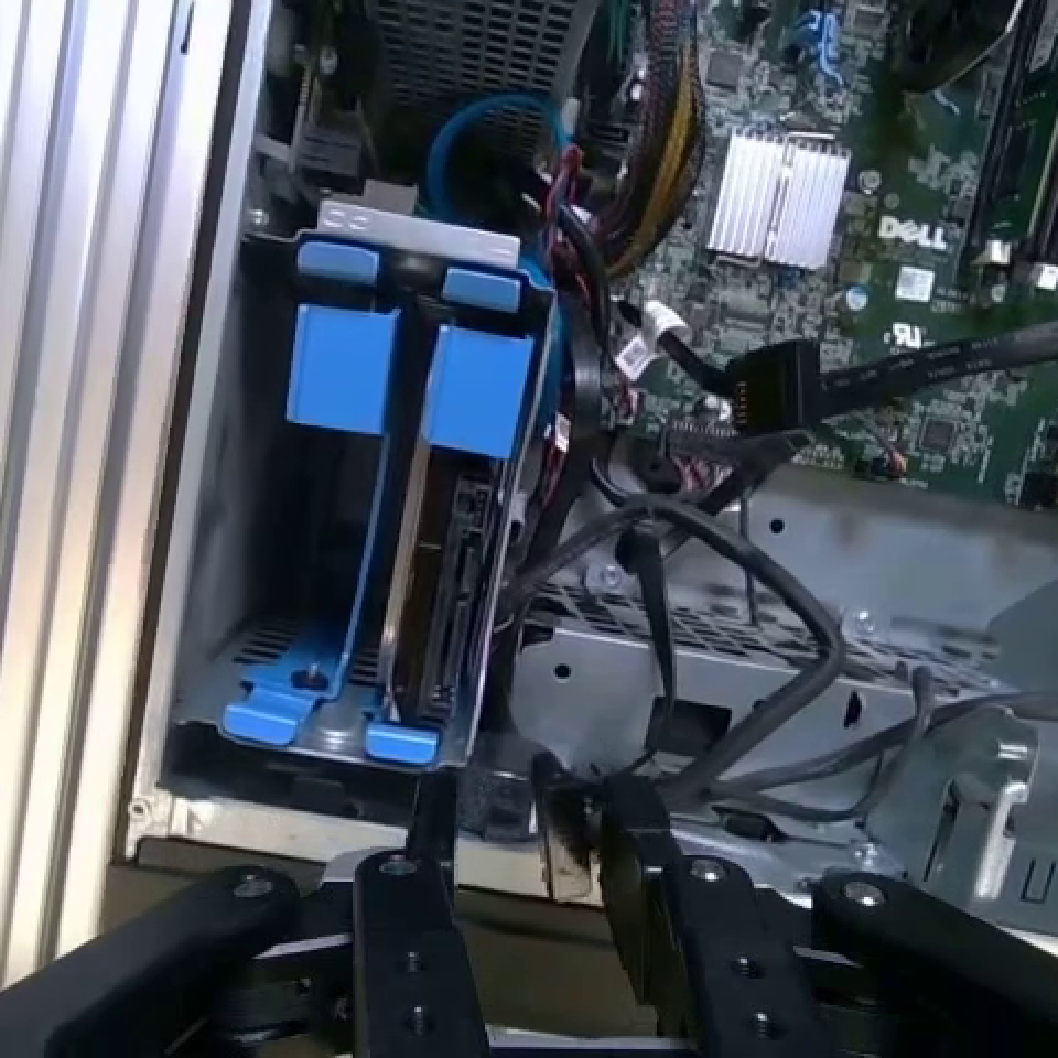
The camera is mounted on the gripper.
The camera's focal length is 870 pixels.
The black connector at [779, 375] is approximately 1.4 cm in width.
